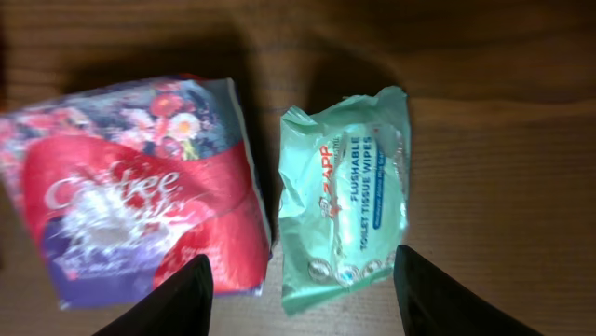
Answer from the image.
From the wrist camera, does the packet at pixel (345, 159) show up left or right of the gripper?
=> Right.
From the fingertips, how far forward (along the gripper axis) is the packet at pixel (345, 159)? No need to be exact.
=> 6 cm.
